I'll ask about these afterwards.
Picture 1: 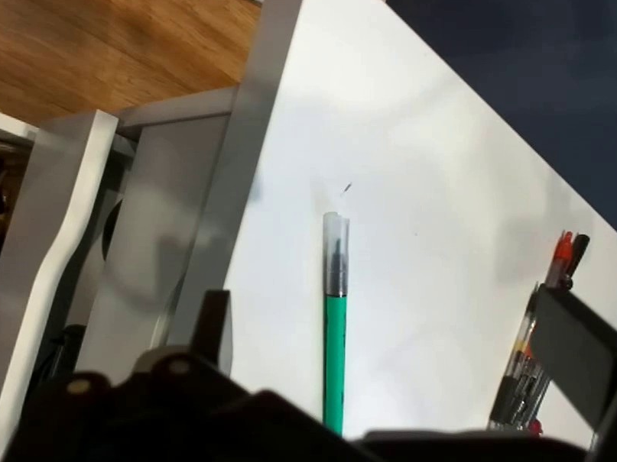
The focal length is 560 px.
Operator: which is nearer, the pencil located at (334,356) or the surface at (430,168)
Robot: The pencil located at (334,356).
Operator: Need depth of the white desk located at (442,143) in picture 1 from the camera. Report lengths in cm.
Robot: 37.3 centimetres.
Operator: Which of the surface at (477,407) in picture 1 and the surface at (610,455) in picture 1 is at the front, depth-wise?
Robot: The surface at (610,455) in picture 1.
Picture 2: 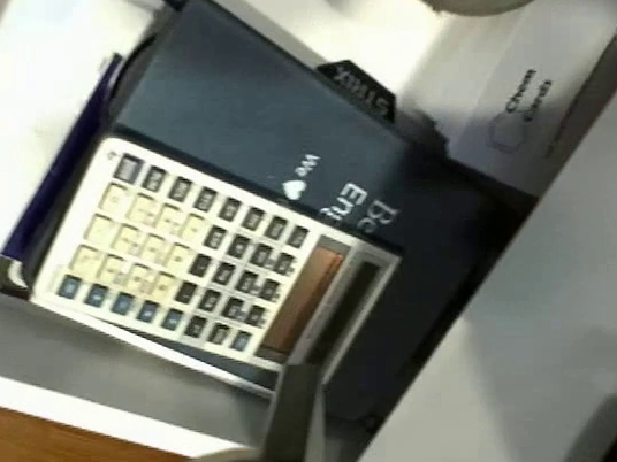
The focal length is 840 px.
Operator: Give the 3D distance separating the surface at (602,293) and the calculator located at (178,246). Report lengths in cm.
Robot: 16.3 centimetres.
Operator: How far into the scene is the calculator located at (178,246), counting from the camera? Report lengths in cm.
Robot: 33.7 centimetres.
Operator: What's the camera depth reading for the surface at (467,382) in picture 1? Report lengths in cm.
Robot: 42.3 centimetres.
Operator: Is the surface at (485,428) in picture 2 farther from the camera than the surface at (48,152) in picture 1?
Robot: No.
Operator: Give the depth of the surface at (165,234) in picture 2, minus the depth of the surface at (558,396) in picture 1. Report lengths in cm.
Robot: -19.6 centimetres.
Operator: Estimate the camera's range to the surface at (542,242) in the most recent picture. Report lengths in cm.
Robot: 30.0 centimetres.
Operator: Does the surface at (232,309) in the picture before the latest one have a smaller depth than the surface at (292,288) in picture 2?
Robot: Yes.
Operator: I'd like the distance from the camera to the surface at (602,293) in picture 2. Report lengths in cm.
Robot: 26.4 centimetres.
